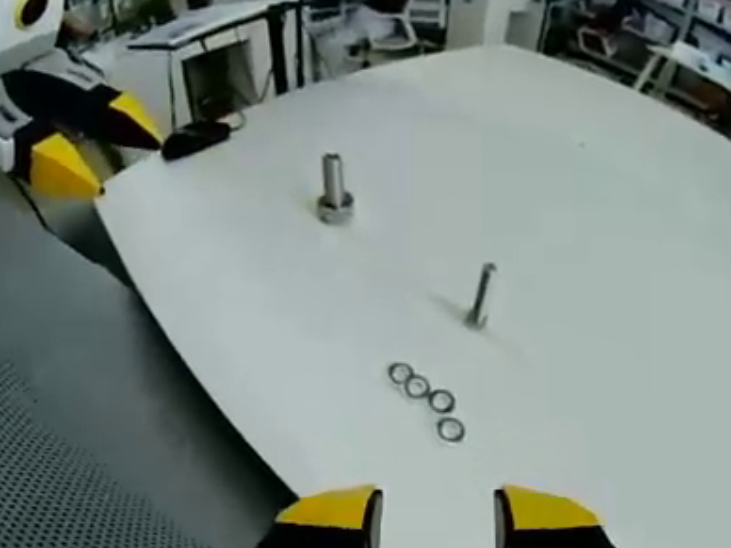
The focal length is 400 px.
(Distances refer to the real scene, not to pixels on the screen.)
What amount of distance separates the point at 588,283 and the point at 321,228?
0.843ft

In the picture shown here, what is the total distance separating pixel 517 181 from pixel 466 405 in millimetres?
299

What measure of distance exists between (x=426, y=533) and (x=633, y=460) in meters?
0.150

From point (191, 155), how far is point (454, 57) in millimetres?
682

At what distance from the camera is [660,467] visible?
0.193m

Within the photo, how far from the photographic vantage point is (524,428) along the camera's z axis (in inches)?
9.05

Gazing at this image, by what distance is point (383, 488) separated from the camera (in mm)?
211

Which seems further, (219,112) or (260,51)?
(219,112)

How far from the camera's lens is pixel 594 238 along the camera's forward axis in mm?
366

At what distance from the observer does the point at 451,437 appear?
0.757 ft

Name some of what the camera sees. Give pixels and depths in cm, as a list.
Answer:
- thin threaded stud (481, 296): 27.2 cm
- white table (675, 317): 28.5 cm

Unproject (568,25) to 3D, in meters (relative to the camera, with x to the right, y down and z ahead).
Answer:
(2.095, -2.868, 3.393)

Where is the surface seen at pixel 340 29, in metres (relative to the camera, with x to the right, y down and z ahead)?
(-0.229, -1.666, 2.343)

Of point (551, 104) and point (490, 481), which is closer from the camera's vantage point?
point (490, 481)

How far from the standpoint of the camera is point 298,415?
249mm

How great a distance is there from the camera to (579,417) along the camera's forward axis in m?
0.231

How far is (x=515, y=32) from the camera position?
3353 mm

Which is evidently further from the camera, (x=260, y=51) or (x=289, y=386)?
(x=260, y=51)
